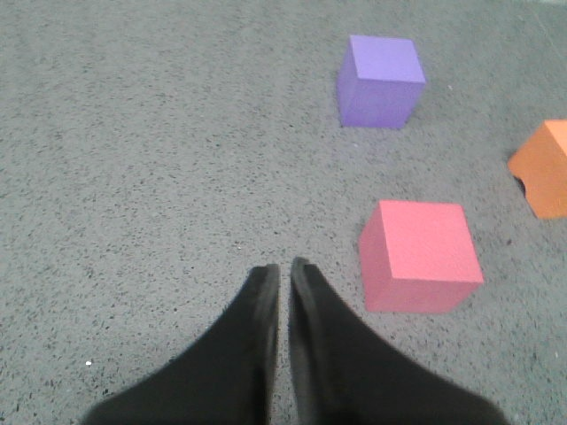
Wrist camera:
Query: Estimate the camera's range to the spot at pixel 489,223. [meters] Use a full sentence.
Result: The camera is separated from the spot at pixel 489,223 by 0.374 m.
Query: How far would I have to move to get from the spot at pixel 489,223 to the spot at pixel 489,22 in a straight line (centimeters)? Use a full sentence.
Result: Measured in 3D, the distance from the spot at pixel 489,223 to the spot at pixel 489,22 is 31.8 cm.
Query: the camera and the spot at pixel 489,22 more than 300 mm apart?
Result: yes
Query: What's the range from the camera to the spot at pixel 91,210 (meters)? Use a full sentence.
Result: Looking through the camera, the spot at pixel 91,210 is about 0.336 m away.
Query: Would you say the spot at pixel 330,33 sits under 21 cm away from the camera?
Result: no
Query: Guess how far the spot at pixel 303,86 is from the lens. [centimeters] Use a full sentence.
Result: The z-distance from the camera to the spot at pixel 303,86 is 44.8 cm.
